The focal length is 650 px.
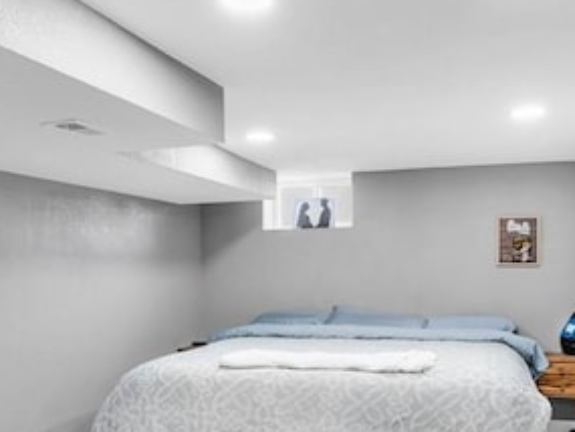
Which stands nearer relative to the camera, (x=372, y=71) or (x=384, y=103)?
(x=372, y=71)

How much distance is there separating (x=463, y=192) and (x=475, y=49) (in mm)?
3017

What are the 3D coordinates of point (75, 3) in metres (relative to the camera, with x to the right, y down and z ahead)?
(-0.66, -0.65, 2.09)

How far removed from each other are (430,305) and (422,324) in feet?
1.00

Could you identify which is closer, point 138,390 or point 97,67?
point 97,67

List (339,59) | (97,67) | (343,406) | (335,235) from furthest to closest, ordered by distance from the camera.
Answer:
(335,235)
(343,406)
(339,59)
(97,67)

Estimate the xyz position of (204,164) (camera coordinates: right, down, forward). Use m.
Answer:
(-0.53, -0.32, 4.27)

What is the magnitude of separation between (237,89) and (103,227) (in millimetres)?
2036

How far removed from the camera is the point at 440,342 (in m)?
4.57

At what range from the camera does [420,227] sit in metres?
5.55

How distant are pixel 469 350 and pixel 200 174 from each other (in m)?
2.06

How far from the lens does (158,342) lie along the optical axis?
17.6ft

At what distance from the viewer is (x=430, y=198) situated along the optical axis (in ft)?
18.2

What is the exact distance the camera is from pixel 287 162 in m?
5.14

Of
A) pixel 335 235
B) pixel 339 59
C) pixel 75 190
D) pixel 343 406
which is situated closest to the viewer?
pixel 339 59

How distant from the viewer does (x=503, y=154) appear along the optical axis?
4.82 metres

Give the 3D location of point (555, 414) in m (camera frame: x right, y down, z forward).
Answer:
(2.14, 1.59, 5.03)

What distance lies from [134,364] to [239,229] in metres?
1.67

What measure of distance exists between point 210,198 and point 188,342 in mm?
1427

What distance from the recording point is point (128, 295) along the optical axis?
495 centimetres

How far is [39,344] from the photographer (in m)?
4.00

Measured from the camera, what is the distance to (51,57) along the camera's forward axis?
6.48 ft

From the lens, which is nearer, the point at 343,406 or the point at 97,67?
the point at 97,67
